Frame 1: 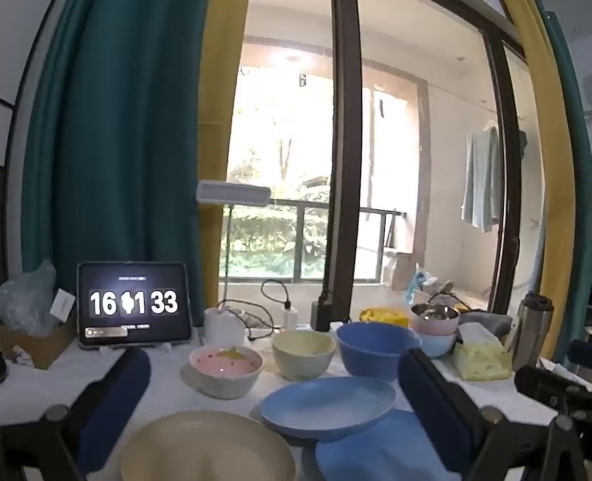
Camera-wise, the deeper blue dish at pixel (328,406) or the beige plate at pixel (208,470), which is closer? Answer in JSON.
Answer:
{"answer": "beige plate"}
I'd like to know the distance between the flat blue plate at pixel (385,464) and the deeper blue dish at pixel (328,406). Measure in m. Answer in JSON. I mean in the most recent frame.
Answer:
{"answer_m": 0.15}
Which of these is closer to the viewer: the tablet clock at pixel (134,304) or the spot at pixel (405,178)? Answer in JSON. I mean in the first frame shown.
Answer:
{"answer": "tablet clock at pixel (134,304)"}
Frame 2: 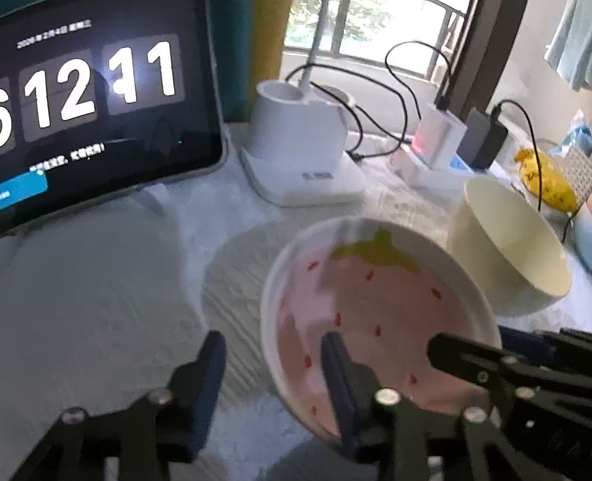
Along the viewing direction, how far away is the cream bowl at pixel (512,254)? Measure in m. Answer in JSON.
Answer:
{"answer_m": 0.23}
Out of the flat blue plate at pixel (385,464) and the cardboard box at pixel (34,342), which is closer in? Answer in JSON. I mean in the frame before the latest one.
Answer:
{"answer": "flat blue plate"}
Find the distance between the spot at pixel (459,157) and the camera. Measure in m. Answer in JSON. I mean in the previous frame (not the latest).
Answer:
{"answer_m": 2.48}
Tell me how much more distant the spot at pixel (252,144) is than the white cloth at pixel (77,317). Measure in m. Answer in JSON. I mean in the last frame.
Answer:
{"answer_m": 0.11}
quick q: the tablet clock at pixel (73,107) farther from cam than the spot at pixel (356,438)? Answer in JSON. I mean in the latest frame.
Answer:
{"answer": true}
